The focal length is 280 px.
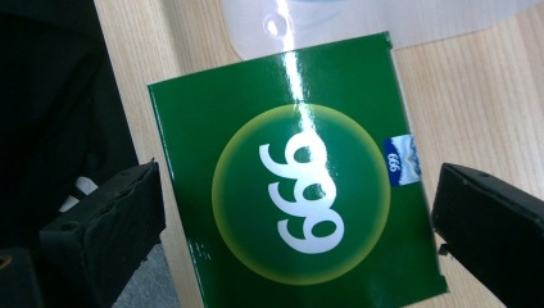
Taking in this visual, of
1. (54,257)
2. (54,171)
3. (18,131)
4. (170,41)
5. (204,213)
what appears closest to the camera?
(54,257)

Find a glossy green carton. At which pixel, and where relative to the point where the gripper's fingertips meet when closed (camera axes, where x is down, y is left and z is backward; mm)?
(302,186), offset (3, 0, 29)

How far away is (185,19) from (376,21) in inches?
4.32

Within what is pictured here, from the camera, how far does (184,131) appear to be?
0.082 meters

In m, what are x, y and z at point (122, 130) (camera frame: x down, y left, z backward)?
(-0.021, 0.131, -0.245)

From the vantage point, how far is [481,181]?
71 millimetres

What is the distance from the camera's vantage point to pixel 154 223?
0.271 ft

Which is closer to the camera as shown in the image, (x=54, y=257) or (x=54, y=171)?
(x=54, y=257)

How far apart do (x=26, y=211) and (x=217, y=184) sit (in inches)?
10.76

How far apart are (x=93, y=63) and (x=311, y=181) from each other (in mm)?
215

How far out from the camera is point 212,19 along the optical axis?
0.512 ft

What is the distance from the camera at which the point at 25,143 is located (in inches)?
8.09

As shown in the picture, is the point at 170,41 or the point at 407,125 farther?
the point at 170,41

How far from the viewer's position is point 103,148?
0.251 metres

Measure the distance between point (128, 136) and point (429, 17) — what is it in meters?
0.245

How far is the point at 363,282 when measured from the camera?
8.5 cm

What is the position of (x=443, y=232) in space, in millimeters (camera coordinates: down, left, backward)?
(23, -51, -82)

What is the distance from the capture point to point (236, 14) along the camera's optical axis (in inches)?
6.16
